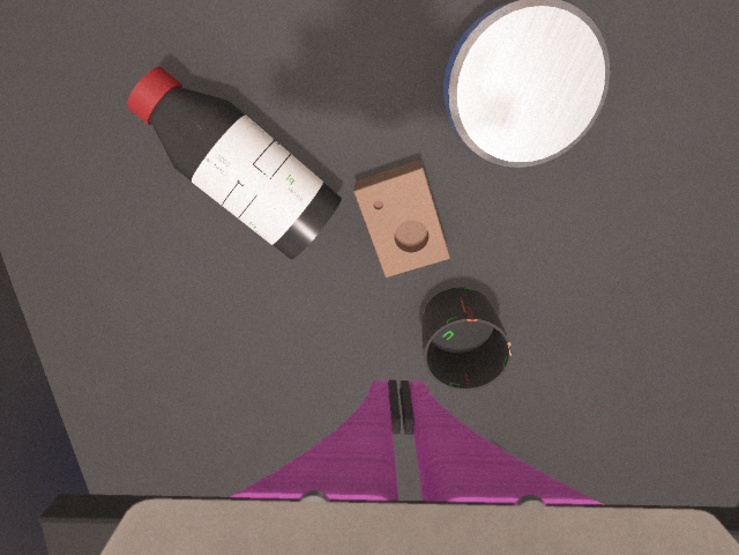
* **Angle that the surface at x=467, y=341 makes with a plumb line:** 90°
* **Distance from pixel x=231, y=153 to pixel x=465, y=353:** 21.9 centimeters
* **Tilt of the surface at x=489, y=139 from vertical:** 90°
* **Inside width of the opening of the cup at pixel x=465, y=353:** 5.4 centimeters
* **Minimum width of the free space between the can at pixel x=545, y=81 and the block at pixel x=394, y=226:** 2.7 centimeters
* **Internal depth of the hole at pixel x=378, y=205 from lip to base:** 0.3 centimeters
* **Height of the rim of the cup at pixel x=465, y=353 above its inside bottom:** 4.0 centimeters
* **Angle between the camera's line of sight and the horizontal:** 63°
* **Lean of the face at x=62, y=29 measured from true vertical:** 90°
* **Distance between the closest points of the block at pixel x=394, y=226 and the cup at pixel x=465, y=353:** 3.2 centimeters
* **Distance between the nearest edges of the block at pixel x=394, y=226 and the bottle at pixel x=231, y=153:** 0.9 centimeters
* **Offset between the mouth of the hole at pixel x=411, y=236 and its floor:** 1.1 centimeters
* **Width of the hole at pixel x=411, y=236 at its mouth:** 2.2 centimeters
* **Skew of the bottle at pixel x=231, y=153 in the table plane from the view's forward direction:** 52°
